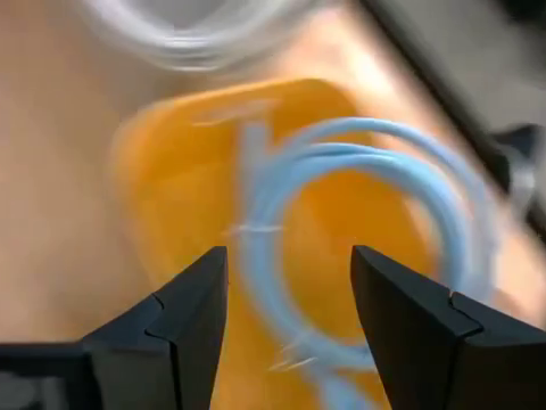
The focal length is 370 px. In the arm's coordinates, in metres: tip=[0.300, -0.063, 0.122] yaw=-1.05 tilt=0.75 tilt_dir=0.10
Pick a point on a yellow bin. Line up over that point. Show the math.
Yellow bin: pixel (178, 147)
Going straight down, the gripper lands at: (201, 297)
Gap right in the picture ≈ -0.027 m
Gap up in the picture ≈ 0.080 m
Picture right, in the arm's axes = (cos(yaw), sin(yaw)) = (cos(-1.05), sin(-1.05)) = (0.498, -0.867)
Picture up, in the arm's axes = (-sin(yaw), cos(yaw)) = (0.867, 0.498)
Move = gap right * picture right + gap up * picture up = -0.027 * (0.498, -0.867) + 0.080 * (0.867, 0.498) = (0.056, 0.063) m
New position = tip + move = (0.300, -0.063) + (0.056, 0.063) = (0.356, 0.000) m
Length of the move = sqrt(0.056^2 + 0.063^2) = 0.084 m
Lined up already (within 0.02 m)? 0.084 >= 0.02, so no
